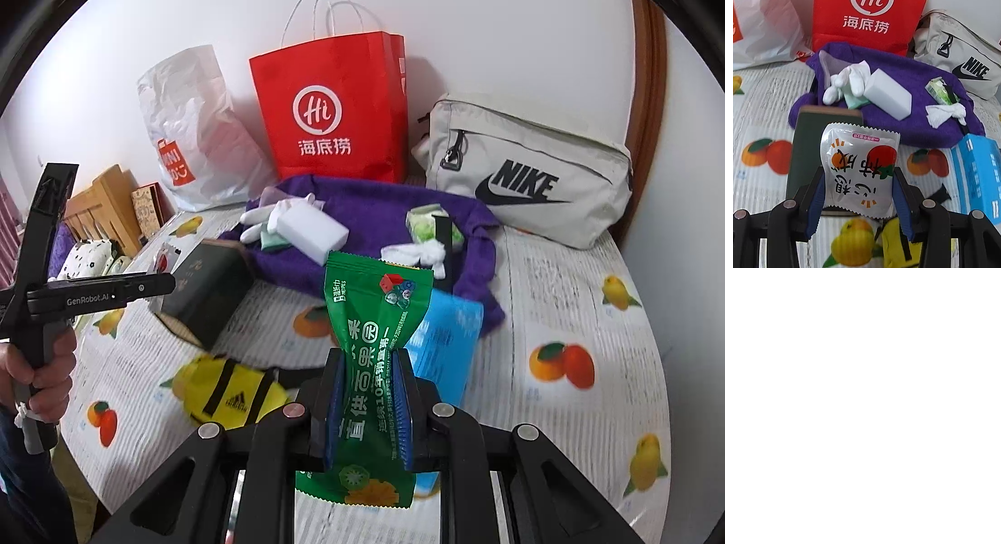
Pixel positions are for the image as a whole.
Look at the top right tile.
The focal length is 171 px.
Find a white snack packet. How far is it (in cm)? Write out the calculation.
Pixel: (860, 171)
Opposite edges: (822, 166), (892, 173)
Size in the image = sqrt((892 - 822)^2 + (173 - 166)^2) = 70 px
True size: about 4.9 cm
Distance = focal length * true size / size in the image = 171 * 4.9 / 70 = 12.0 cm
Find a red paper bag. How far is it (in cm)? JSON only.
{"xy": [870, 4], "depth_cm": 27.3}
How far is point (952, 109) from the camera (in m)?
0.304
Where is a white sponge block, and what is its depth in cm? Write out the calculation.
Pixel: (888, 93)
Opposite edges: (868, 79), (910, 113)
Size in the image = sqrt((910 - 868)^2 + (113 - 79)^2) = 54 px
True size: about 8.9 cm
Distance = focal length * true size / size in the image = 171 * 8.9 / 54 = 28.2 cm
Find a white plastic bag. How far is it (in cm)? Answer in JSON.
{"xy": [742, 10], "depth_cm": 17.1}
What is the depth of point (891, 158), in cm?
11.0
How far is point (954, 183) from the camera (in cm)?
24.6
